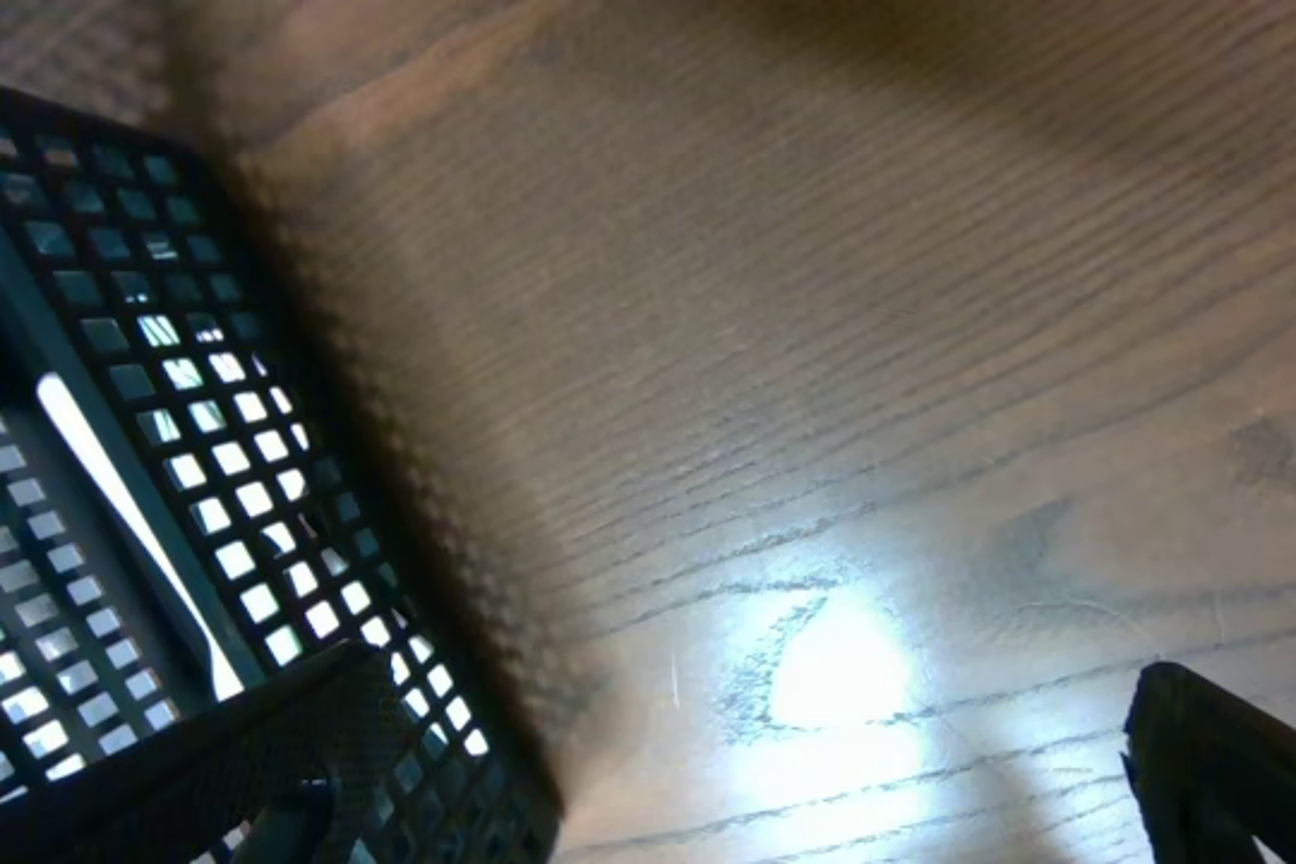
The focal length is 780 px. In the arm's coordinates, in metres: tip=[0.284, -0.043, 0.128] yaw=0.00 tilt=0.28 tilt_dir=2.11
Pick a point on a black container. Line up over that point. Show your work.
Black container: at (152, 339)
Spot straight below the gripper: (827, 458)
Gap right in the picture ≈ -0.164 m
Gap up in the picture ≈ 0.037 m
Picture right, in the arm's axes = (cos(yaw), sin(yaw)) = (cos(0.00), sin(0.00)) = (1.000, 0.000)
Picture up, in the arm's axes = (-sin(yaw), cos(yaw)) = (0.000, 1.000)
Move = gap right × picture right + gap up × picture up = -0.164 × (1.000, 0.000) + 0.037 × (0.000, 1.000) = (-0.164, 0.037) m
Target = tip + move = (0.284, -0.043) + (-0.164, 0.037) = (0.120, -0.006) m
Length of the move = √((-0.164)² + 0.037²) = 0.168 m
Lined up before the move (within 0.02 m)? 0.168 ≥ 0.02, so no
